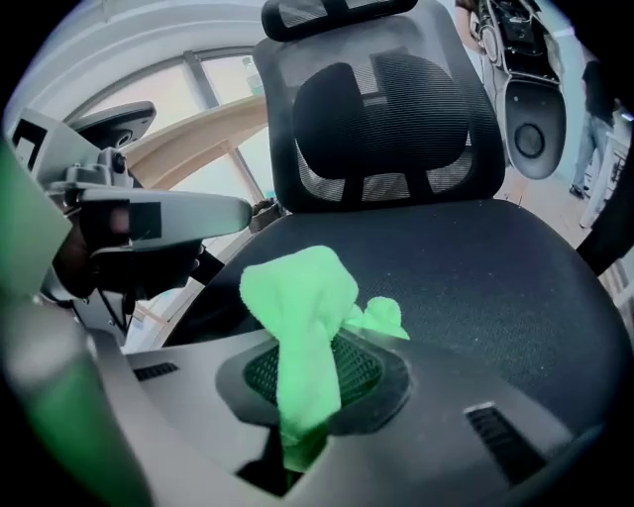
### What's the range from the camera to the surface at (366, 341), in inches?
approx. 2.9 in

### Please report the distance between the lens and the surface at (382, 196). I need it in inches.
approx. 13.2 in

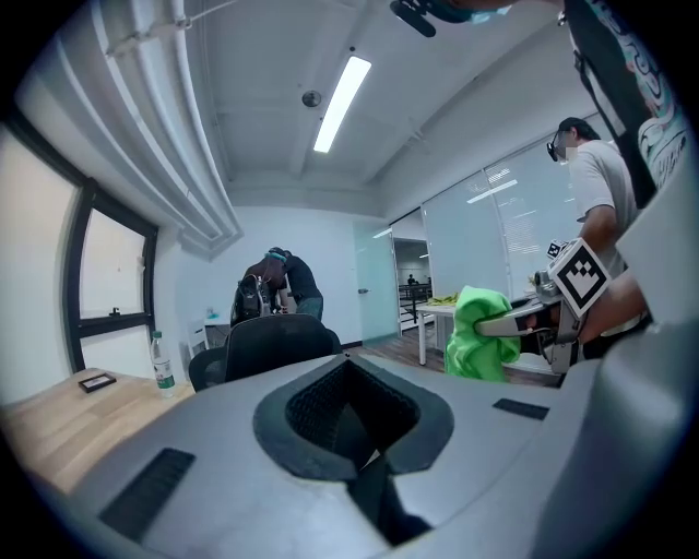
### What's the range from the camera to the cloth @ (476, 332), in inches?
approx. 8.1 in

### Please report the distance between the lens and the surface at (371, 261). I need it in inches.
approx. 138.1 in

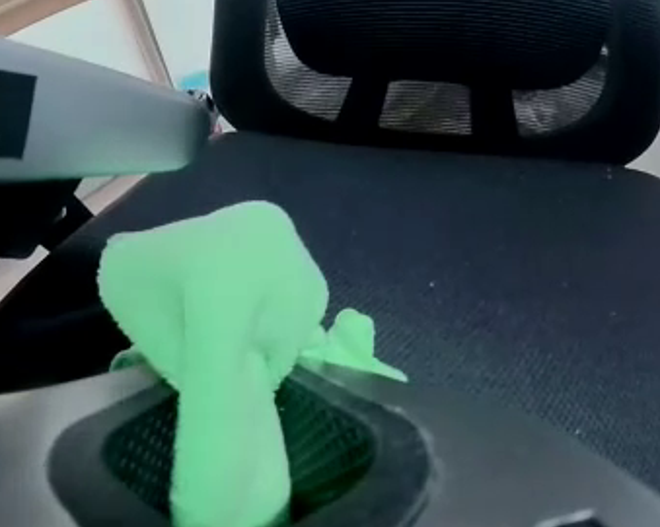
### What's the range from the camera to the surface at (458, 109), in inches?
approx. 12.6 in

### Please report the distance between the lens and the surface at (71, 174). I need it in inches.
approx. 2.0 in

